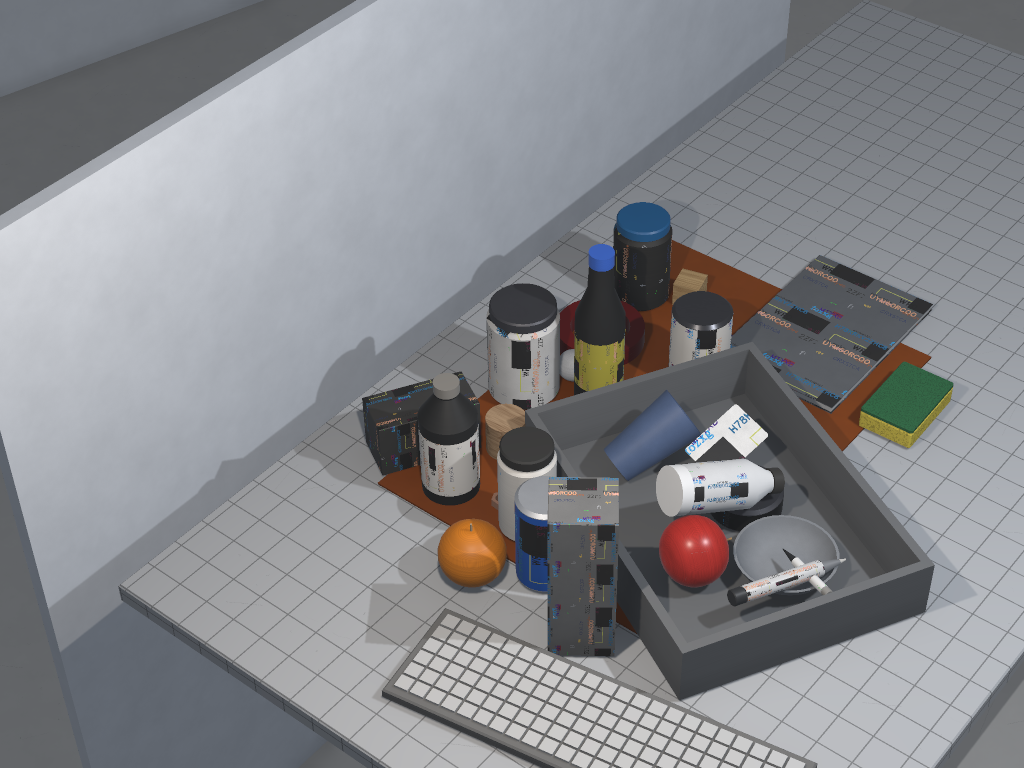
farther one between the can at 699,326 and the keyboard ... can
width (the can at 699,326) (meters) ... 0.07
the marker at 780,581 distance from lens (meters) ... 2.00
